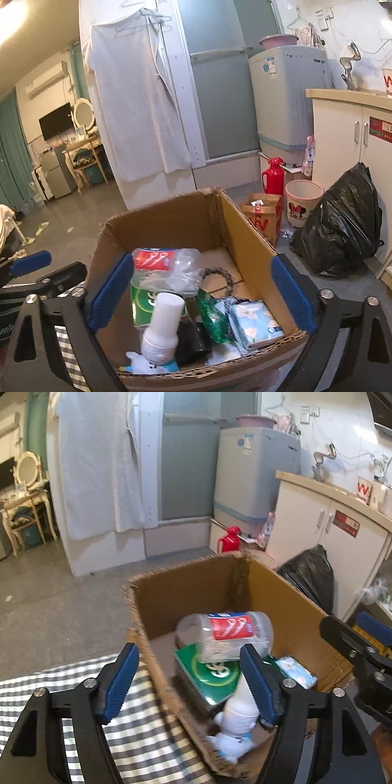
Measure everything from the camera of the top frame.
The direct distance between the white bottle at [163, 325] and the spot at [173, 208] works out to twenty centimetres.
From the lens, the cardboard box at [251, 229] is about twenty-two centimetres away.
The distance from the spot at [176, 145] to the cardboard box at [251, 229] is one hundred twenty centimetres.
